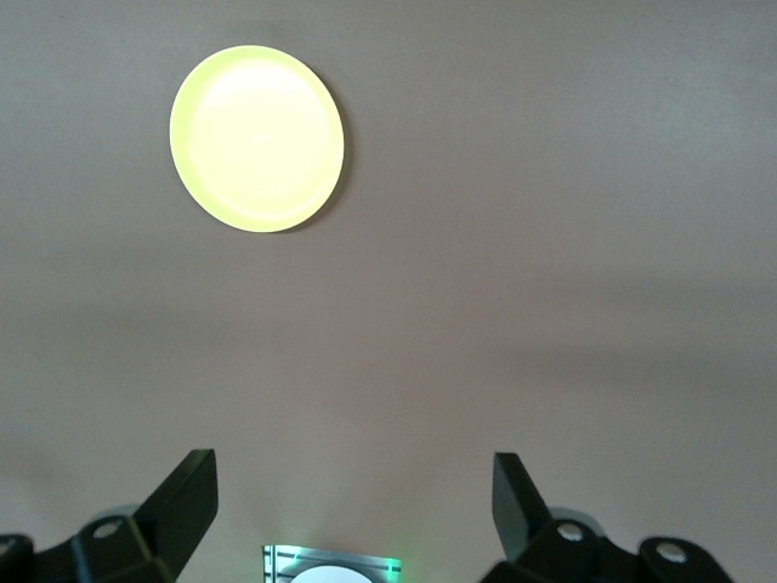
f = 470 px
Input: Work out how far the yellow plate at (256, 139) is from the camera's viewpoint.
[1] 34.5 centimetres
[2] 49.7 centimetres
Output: 2
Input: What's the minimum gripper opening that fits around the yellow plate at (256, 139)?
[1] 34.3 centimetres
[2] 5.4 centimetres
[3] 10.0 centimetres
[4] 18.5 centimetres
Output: 4
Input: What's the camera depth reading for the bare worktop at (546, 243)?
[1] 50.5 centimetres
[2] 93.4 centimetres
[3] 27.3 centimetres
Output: 1
